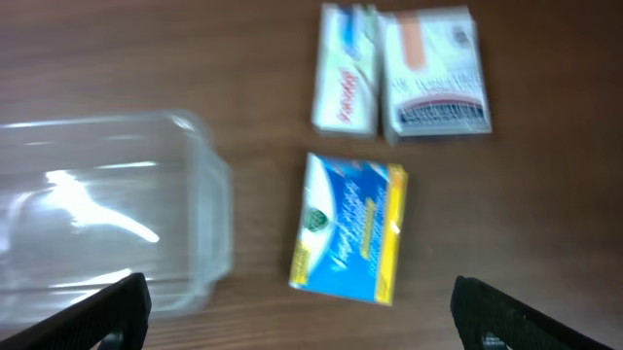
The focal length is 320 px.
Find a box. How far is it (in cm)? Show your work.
Pixel: (345, 262)
Edge pixels: (340, 295), (358, 160)
Size in pixels = √((358 − 340)² + (295 − 160)²) = 136 px
Physical size ≈ 11.0 cm
Depth = focal length × physical size / size in pixels = 320 × 11.0 / 136 = 25.9 cm
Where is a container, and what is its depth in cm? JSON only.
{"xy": [115, 189], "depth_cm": 30.2}
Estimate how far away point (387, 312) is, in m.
0.269
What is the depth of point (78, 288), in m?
0.286
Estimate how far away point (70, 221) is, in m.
0.298
